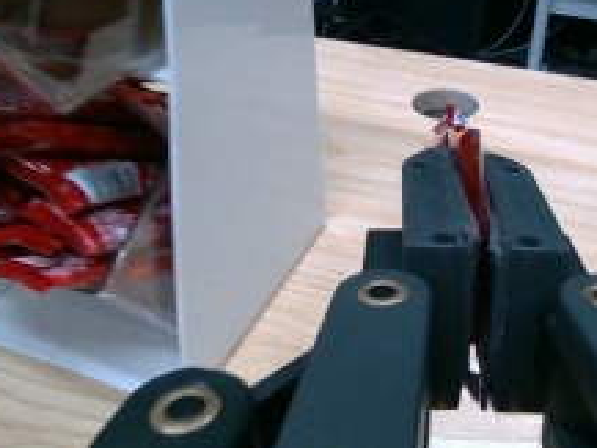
> How far away from the viewer does the point at (427, 248) sit? A rough figure will do. Write numbers in words.
eight centimetres
> How far is it from the point at (235, 281) over to the point at (554, 48)? A rough figure will do. Write numbers in words.
one hundred ninety-nine centimetres
> how far the point at (427, 248) from the point at (42, 174)
A rough figure will do. Write numbers in words.
fifteen centimetres
